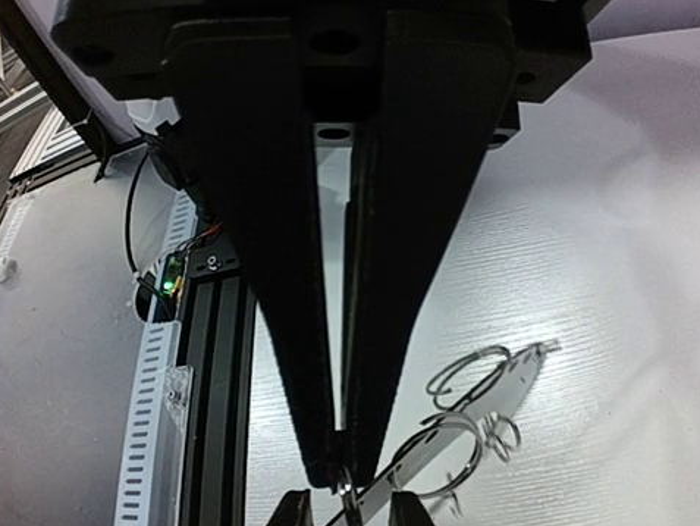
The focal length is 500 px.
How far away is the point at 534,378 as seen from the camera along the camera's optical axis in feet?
1.112

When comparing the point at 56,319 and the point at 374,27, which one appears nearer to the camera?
the point at 374,27

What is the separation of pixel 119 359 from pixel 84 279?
153 millimetres

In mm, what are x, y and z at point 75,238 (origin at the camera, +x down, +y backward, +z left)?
(-33, -623, 378)

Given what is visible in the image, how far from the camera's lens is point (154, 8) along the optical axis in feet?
0.200

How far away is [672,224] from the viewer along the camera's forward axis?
14.66 inches

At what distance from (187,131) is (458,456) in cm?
31.4

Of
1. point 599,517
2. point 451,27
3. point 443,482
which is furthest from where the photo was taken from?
point 443,482

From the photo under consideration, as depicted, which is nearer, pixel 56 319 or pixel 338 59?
pixel 338 59

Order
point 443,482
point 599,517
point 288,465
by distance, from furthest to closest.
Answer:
1. point 288,465
2. point 443,482
3. point 599,517

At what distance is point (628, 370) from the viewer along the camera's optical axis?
0.318 metres

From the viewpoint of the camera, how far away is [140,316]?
0.496m

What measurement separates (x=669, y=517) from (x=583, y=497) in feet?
0.205

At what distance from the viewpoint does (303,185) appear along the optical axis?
69 millimetres

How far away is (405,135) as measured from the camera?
2.63 inches

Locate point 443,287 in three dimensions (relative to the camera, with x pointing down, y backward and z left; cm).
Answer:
(2.0, -41.0, -7.7)

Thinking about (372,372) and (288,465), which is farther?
(288,465)

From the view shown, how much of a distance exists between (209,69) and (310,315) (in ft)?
0.125

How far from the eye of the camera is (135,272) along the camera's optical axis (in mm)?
527

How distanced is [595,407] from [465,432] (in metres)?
0.093

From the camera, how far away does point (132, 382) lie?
447 millimetres

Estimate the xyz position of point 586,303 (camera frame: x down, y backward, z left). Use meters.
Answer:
(0.031, -0.360, -0.183)

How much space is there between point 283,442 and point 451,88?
1.156 ft
